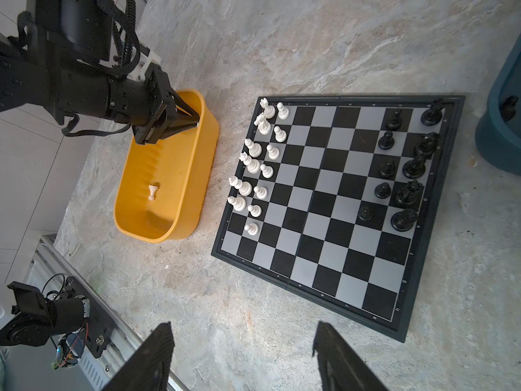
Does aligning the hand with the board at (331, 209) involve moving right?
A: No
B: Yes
B
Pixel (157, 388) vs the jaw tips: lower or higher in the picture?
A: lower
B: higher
A
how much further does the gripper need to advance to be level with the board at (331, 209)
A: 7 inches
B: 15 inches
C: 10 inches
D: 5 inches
A
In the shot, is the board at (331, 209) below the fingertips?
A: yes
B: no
B
